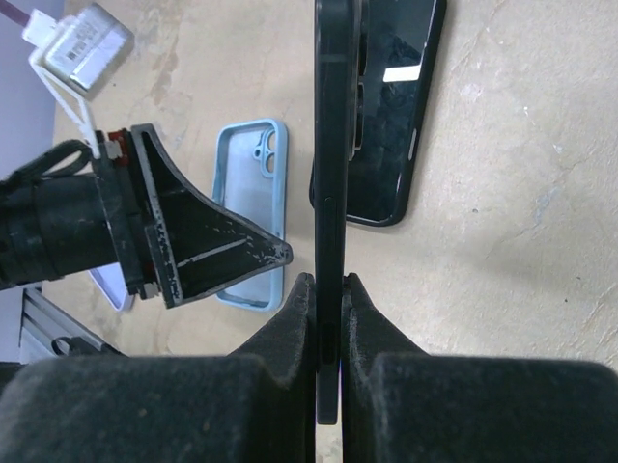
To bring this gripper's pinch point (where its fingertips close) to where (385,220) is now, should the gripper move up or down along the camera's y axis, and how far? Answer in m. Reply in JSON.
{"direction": "up", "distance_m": 0.025}

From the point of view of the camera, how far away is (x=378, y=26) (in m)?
0.266

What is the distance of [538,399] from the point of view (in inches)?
1.24

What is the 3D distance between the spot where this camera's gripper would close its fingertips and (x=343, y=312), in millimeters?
45

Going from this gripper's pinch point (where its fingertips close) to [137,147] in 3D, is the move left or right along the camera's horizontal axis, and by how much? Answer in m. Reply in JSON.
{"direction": "left", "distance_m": 0.092}

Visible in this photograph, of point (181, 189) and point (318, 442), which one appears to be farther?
point (181, 189)

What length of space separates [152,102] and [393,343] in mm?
450

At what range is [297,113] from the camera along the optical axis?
32.5 centimetres

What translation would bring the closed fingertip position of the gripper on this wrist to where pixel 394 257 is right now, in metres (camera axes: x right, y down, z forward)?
(0.048, -0.001, 0.120)

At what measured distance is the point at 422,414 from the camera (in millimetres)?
31

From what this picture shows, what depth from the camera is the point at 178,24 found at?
0.432 metres

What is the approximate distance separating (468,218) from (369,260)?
0.073 meters

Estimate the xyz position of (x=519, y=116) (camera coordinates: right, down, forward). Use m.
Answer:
(0.114, -0.062, 0.220)

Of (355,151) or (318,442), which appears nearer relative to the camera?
(318,442)

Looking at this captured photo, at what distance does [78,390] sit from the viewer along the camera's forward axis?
1.34 inches

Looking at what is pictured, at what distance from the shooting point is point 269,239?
0.268 m

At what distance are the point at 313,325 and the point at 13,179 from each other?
21.2cm

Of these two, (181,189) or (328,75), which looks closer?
(328,75)

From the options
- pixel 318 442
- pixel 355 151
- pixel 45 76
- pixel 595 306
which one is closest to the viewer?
pixel 318 442

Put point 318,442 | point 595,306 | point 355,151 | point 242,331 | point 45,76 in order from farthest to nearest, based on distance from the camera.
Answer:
1. point 242,331
2. point 355,151
3. point 45,76
4. point 595,306
5. point 318,442

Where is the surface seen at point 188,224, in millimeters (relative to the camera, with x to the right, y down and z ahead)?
(-67, -4, 240)

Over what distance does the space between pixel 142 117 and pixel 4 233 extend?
0.286m

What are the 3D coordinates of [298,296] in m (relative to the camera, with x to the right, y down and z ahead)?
(-0.003, 0.018, 0.118)

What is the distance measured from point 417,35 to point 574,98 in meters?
0.096

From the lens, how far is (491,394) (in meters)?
0.032

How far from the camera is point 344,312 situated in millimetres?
104

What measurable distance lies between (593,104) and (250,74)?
0.849 ft
